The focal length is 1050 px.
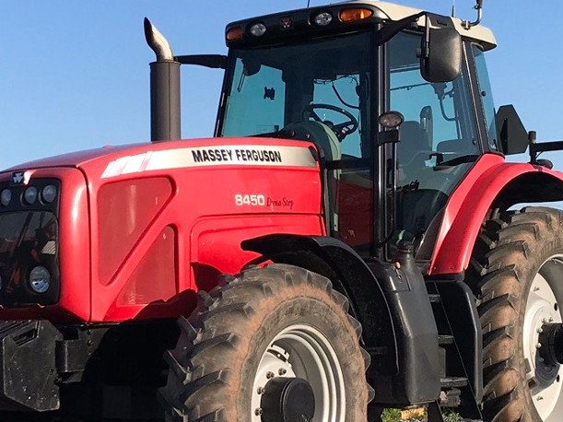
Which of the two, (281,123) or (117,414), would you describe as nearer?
(117,414)

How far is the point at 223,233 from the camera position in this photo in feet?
18.3

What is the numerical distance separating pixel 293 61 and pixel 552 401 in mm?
2916

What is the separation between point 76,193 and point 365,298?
5.50 feet

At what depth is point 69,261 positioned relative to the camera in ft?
16.0

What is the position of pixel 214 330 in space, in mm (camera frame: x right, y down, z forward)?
(-292, 517, 4544)

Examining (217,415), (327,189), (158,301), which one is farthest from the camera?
(327,189)

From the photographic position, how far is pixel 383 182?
606 cm

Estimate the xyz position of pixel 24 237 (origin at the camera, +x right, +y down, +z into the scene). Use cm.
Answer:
(-123, 13, 501)

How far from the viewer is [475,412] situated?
611cm

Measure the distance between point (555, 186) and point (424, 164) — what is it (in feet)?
4.34

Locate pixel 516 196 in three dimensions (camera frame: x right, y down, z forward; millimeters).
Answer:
(1633, -99, 7324)

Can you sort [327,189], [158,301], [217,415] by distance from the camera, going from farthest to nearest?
[327,189] > [158,301] > [217,415]

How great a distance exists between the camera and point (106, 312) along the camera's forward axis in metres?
5.00

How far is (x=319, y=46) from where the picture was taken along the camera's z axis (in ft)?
21.3

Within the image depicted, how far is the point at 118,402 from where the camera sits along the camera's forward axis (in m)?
5.14

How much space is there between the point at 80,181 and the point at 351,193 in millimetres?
1837

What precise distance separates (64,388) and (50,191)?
1.03 meters

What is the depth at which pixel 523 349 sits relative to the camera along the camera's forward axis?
639cm

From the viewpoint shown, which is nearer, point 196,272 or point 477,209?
point 196,272

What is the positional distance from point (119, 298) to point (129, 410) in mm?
556

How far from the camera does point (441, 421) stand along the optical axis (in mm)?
5801
